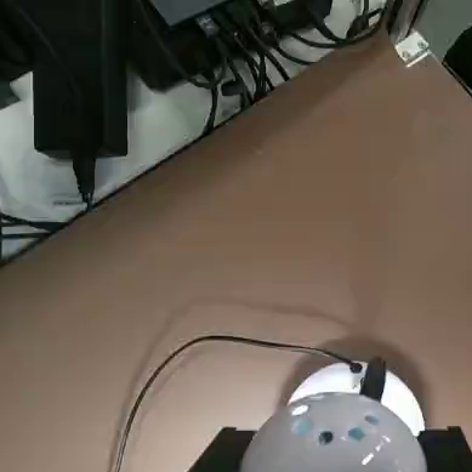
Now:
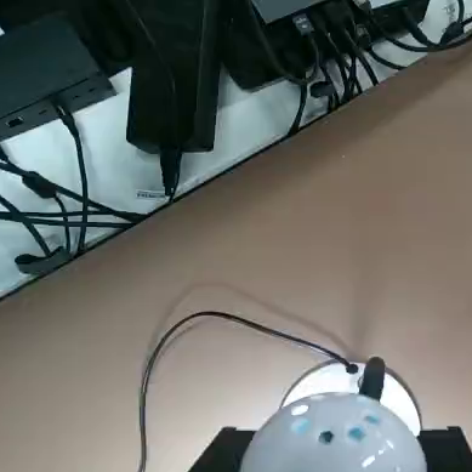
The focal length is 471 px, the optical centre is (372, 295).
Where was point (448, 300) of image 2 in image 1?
[368, 284]
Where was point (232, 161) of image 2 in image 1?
[149, 164]
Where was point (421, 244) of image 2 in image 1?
[340, 233]
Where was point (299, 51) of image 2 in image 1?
[206, 51]
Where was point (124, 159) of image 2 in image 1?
[34, 167]
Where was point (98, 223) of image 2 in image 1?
[14, 235]
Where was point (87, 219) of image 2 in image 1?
[2, 231]
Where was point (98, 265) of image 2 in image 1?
[18, 276]
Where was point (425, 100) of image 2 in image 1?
[336, 93]
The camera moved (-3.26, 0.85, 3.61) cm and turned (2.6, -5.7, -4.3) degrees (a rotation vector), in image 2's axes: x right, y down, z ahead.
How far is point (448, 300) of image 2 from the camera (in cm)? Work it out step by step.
Same point in image 1: (368, 284)
Lens distortion: small
With the camera's turn undone = (368, 284) rotated by (-2.6, 5.7, 4.3) degrees = (415, 307)
Disparity in x = 415 - 448 = -33 px
Pixels from centre = 415 - 372 = 43 px
Depth = (focal length × move right - pixels from centre × move ahead) / disparity = (471 × (-3.26) - 43 × 3.61) / (-33) = (-1535.46 - 155.23) / (-33) = -1690.69 / (-33) = 51.2 cm
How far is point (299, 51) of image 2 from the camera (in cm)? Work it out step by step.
Same point in image 1: (206, 51)
Lens distortion: small
With the camera's turn undone = (206, 51) rotated by (-2.6, 5.7, 4.3) degrees = (277, 74)
Disparity in y = 74 - 51 = 23 px
Pixels from centre = 74 - 295 = -221 px
Depth = (focal length × move down - pixels from centre × move ahead) / disparity = (471 × 0.85 - (-221) × 3.61) / 23 = (400.35 - (-797.81)) / 23 = 1198.16 / 23 = 52.1 cm
